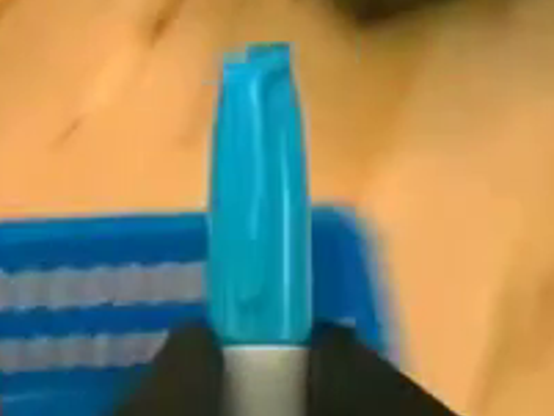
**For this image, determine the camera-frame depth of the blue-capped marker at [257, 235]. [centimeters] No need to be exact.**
10 cm

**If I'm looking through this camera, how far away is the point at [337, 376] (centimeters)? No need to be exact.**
9 cm

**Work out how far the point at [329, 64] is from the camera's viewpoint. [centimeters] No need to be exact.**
28 cm

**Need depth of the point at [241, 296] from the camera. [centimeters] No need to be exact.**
10 cm

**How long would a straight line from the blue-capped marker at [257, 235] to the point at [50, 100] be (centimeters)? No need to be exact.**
18 cm

